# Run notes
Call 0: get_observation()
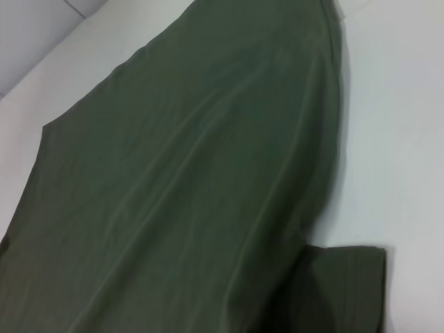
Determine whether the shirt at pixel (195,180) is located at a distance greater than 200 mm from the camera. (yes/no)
yes
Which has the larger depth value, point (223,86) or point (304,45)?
point (223,86)
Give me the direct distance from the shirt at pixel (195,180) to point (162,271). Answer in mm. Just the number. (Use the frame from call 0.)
82
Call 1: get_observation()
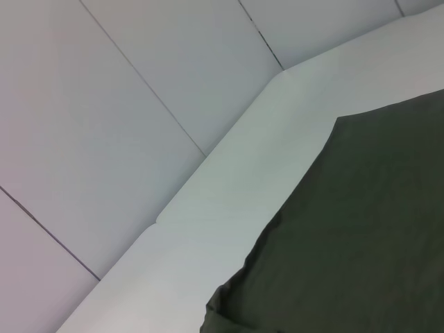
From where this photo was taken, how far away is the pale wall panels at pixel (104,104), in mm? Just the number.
913
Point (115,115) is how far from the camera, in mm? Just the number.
926
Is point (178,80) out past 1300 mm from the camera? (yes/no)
no
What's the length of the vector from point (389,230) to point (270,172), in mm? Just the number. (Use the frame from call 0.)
102
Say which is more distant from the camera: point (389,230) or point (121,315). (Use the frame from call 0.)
point (121,315)
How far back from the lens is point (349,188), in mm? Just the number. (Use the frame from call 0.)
256
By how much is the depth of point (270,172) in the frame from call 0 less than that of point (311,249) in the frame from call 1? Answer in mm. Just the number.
189
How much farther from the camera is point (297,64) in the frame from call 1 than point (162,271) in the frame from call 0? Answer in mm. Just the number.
846
